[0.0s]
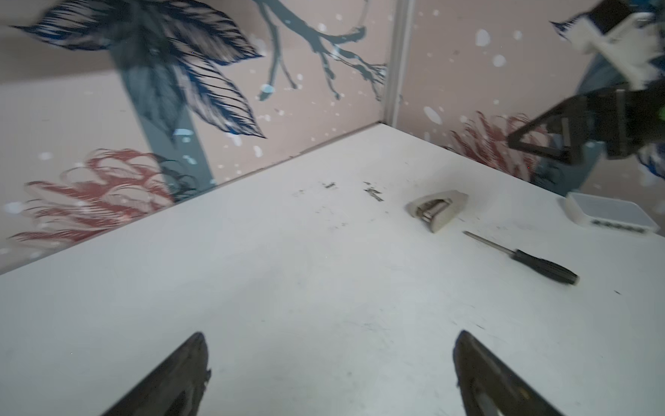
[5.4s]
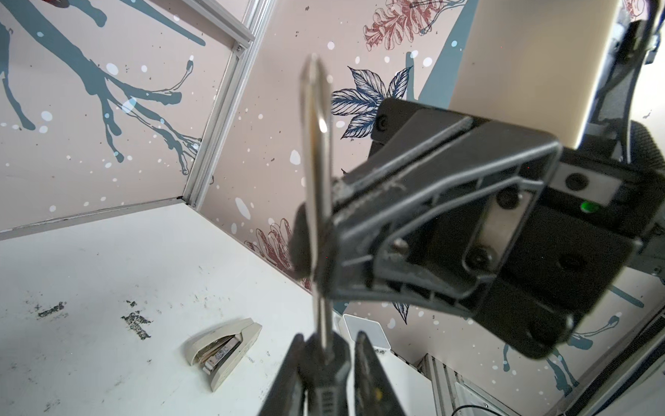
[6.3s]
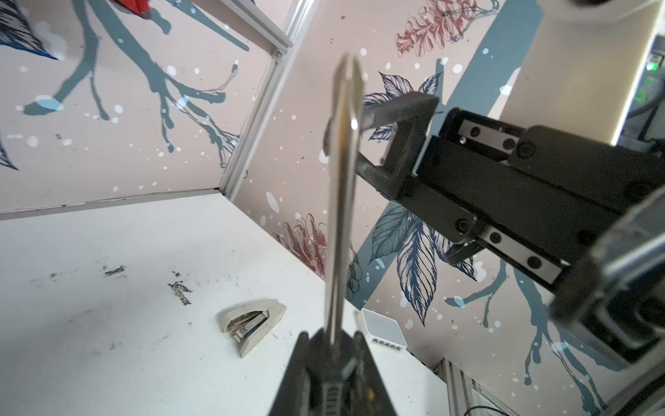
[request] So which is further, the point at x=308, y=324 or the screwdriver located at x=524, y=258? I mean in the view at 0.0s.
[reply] The screwdriver located at x=524, y=258.
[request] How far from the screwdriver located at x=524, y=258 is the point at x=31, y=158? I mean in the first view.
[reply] 738 mm.
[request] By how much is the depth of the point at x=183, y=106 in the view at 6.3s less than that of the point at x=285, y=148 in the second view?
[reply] 96 mm.
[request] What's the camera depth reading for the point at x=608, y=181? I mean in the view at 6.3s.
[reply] 102 mm.
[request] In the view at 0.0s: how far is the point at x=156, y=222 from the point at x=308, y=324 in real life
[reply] 327 mm.
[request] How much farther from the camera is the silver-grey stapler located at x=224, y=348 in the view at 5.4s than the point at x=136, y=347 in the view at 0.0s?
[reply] 71 mm.
